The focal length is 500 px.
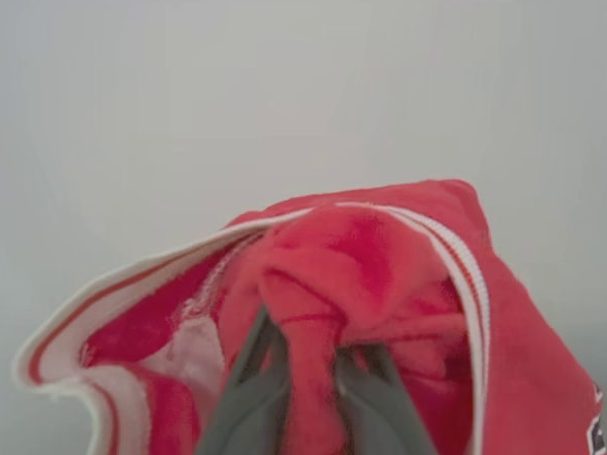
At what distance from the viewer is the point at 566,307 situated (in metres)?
0.568

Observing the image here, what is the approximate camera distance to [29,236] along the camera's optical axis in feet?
2.095

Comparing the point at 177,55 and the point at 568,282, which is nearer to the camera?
the point at 177,55

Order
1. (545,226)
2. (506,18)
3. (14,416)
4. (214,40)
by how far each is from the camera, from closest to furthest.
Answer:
(506,18)
(214,40)
(545,226)
(14,416)

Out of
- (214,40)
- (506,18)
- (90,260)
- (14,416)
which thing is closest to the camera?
(506,18)

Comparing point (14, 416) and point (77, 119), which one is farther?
point (14, 416)

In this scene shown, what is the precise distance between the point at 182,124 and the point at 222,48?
0.090 meters

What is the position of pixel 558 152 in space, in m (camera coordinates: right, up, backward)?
(0.234, 0.069, -0.454)

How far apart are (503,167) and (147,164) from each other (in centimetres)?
36.0

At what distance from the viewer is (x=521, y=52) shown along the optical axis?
16.03 inches

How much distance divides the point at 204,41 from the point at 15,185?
306 mm

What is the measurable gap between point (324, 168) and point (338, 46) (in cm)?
12.0

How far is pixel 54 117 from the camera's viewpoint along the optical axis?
1.720 ft

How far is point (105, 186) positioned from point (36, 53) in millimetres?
148

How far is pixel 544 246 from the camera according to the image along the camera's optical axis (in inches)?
20.46

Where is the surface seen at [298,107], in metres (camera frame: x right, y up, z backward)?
(-0.004, 0.111, -0.470)

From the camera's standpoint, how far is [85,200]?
1.923 feet

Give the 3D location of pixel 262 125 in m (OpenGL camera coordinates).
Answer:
(-0.039, 0.097, -0.488)

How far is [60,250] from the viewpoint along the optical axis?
643 millimetres

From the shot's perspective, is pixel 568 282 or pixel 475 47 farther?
pixel 568 282

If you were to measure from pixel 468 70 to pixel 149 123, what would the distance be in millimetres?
303

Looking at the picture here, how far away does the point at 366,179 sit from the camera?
504 mm

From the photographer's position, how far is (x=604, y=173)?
0.459 meters
